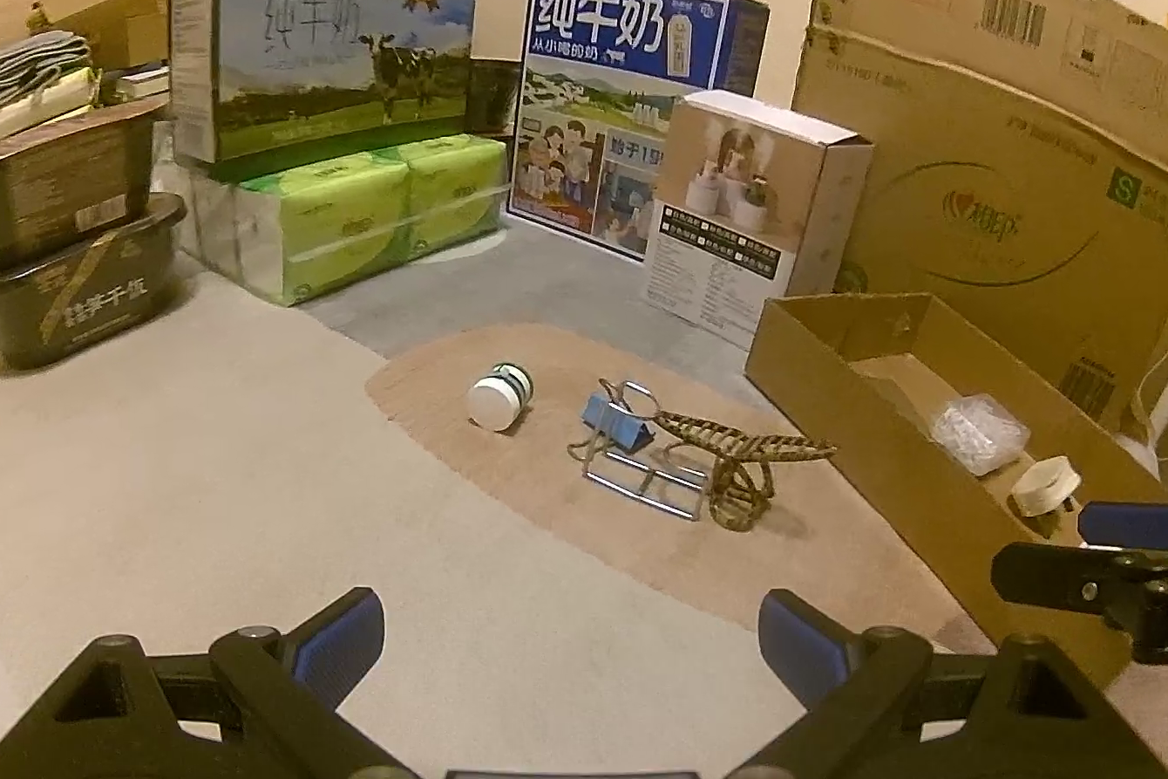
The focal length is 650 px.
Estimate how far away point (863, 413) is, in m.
0.370
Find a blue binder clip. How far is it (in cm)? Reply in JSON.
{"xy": [619, 425], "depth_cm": 38.9}
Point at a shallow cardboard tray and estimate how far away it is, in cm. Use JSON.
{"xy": [835, 384], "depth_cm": 38.8}
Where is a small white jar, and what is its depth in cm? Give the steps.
Location: (499, 401)
Edge pixels: (475, 424), (527, 373)
Size in pixels = sqrt((527 - 475)^2 + (424 - 373)^2) = 73 px
Physical size: about 4.4 cm
Depth = focal length * physical size / size in pixels = 650 * 4.4 / 73 = 39.2 cm
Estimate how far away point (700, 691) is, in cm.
26.3
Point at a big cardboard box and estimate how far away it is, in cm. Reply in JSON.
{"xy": [1009, 148], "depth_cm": 41.3}
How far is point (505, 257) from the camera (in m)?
0.593
